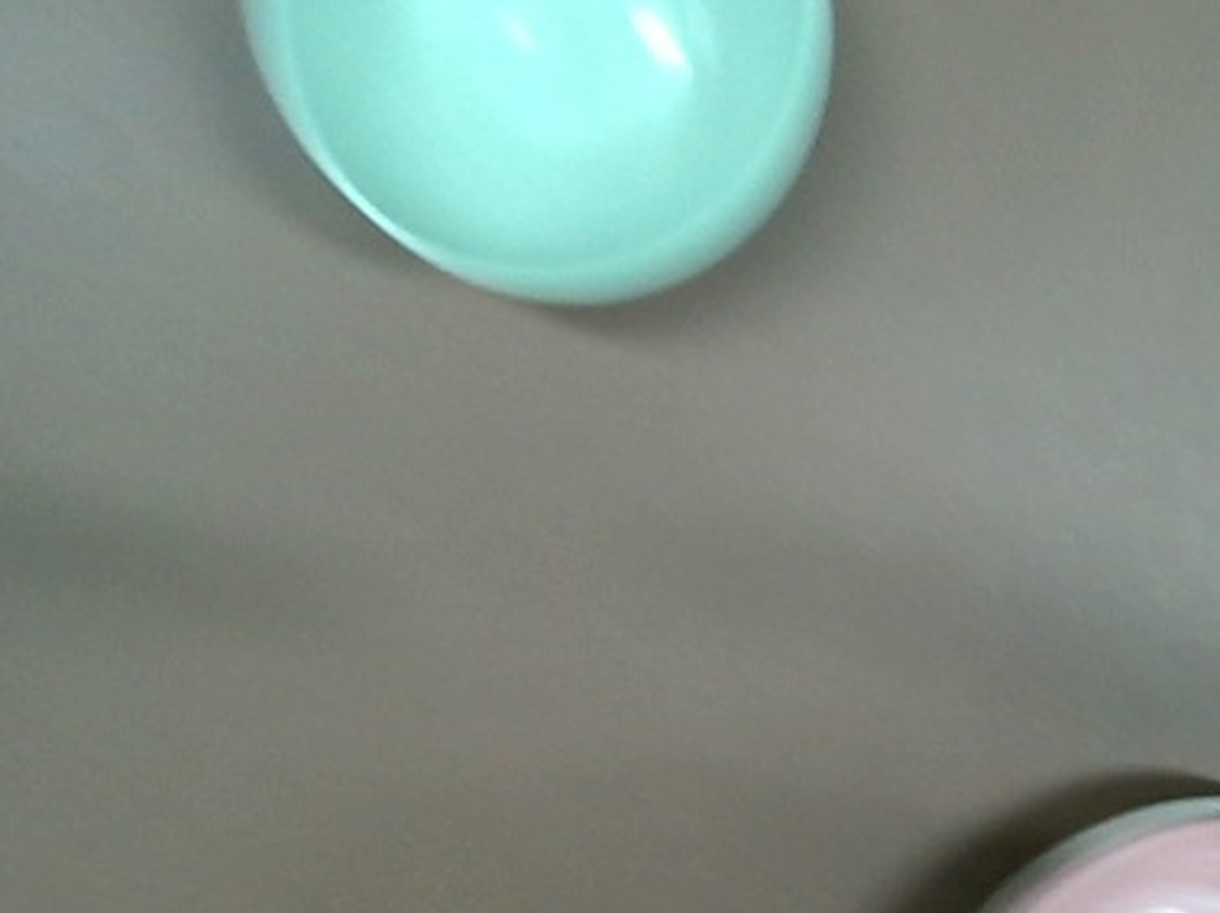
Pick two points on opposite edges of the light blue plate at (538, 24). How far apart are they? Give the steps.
Actual size ≈ 13.8 cm
Opposite edges: (257, 55), (830, 55)
Size in pixels = 830 - 257 = 573 px
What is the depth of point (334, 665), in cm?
37.5
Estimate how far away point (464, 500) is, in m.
0.372
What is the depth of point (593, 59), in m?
0.344
